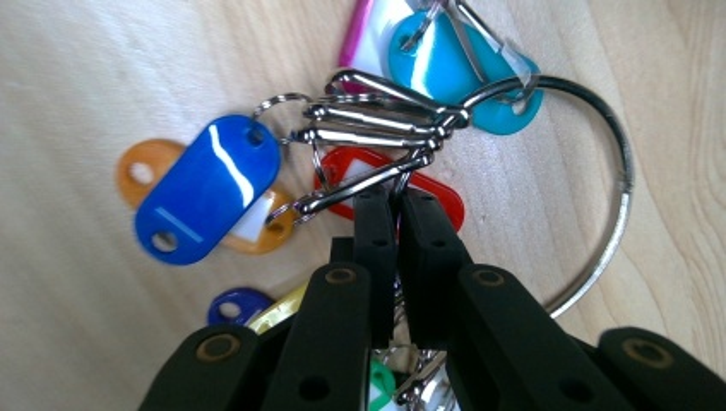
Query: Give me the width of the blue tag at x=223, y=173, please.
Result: Approx. 0.9in
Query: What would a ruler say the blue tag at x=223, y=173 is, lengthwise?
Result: Approx. 1.9in
